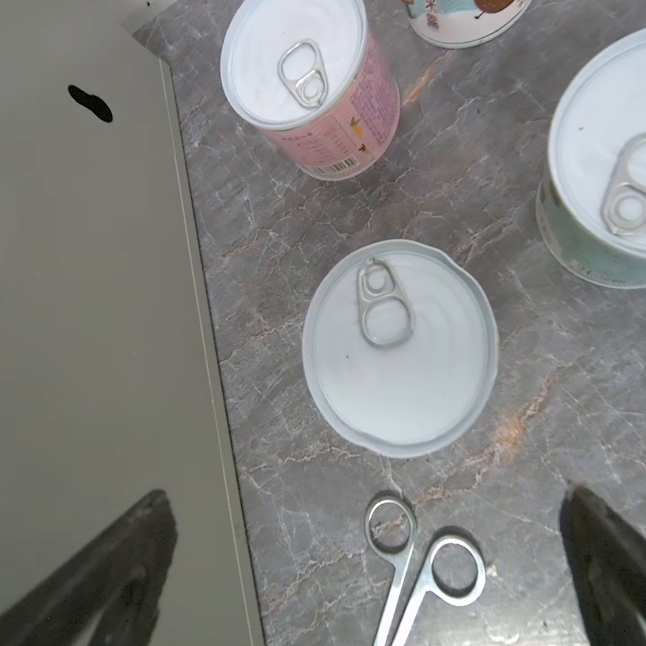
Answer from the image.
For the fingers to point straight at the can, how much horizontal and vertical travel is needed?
right by 0.5 inches, up by 0.1 inches
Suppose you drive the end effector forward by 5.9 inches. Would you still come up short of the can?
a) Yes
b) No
b
